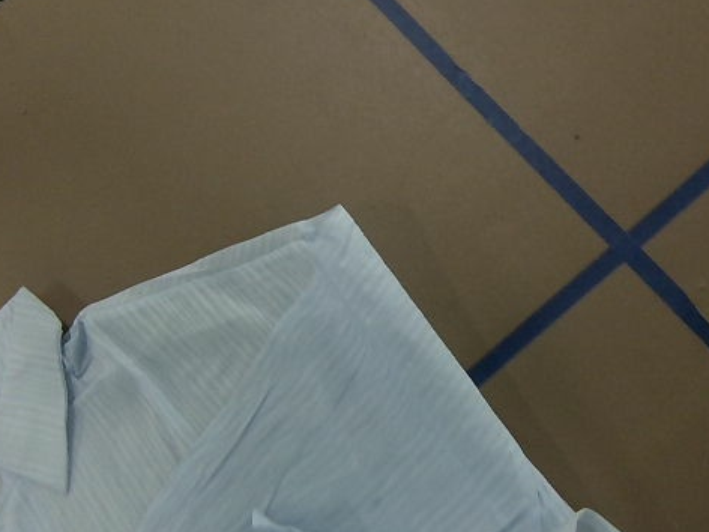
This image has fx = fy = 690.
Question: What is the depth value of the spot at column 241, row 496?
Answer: 374 mm

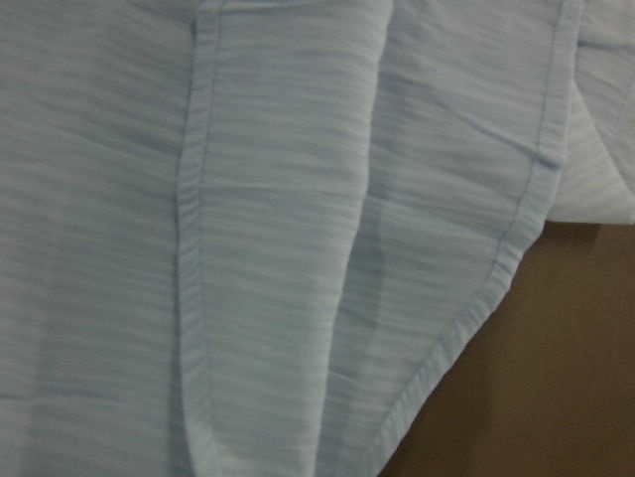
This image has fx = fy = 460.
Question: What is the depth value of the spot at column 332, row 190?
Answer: 158 mm

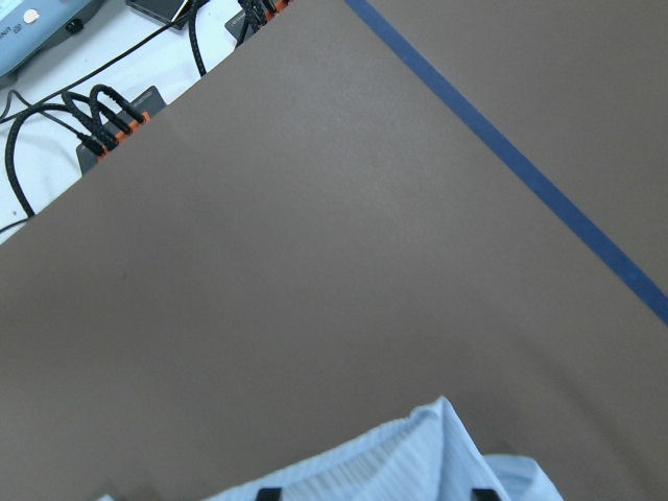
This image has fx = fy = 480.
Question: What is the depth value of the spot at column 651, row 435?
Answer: 209 mm

